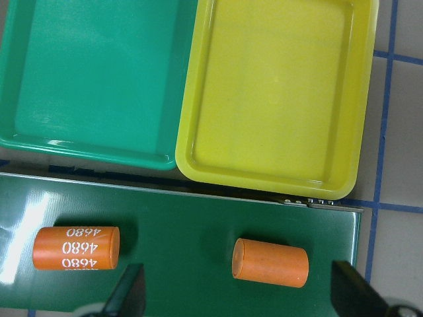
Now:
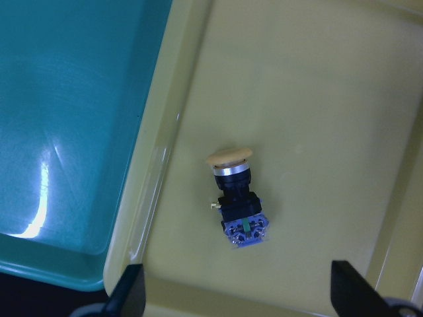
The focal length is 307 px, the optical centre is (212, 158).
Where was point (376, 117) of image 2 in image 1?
[316, 57]
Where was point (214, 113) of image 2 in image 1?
[225, 63]
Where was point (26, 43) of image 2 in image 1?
[112, 32]
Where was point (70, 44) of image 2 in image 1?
[138, 31]
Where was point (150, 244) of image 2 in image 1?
[196, 144]
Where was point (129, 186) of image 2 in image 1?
[185, 103]
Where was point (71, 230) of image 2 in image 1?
[148, 140]
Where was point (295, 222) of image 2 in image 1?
[279, 122]
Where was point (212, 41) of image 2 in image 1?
[218, 22]
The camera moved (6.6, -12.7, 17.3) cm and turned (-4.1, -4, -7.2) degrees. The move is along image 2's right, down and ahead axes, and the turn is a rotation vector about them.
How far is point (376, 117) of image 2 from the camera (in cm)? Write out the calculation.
Same point in image 1: (316, 57)
Lens distortion: small
Without the rotation = (316, 57) rotated by (4.1, 4, 7.2) degrees = (358, 45)
Parallax in y = 45 - 117 = -72 px
Pixels from centre = 45 - 158 = -113 px
Depth = (focal length · move down - pixels from centre · move ahead) / parallax = (307 · (-12.7) - (-113) · 17.3) / (-72) = (-3898.9 - (-1954.9)) / (-72) = -1944 / (-72) = 27.0 cm
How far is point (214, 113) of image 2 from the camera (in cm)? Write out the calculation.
Same point in image 1: (225, 63)
Lens distortion: small
Without the rotation = (225, 63) rotated by (4.1, 4, 7.2) degrees = (261, 41)
Parallax in y = 41 - 113 = -72 px
Pixels from centre = 41 - 158 = -117 px
Depth = (focal length · move down - pixels from centre · move ahead) / parallax = (307 · (-12.7) - (-117) · 17.3) / (-72) = (-3898.9 - (-2024.1)) / (-72) = -1874.8 / (-72) = 26.0 cm
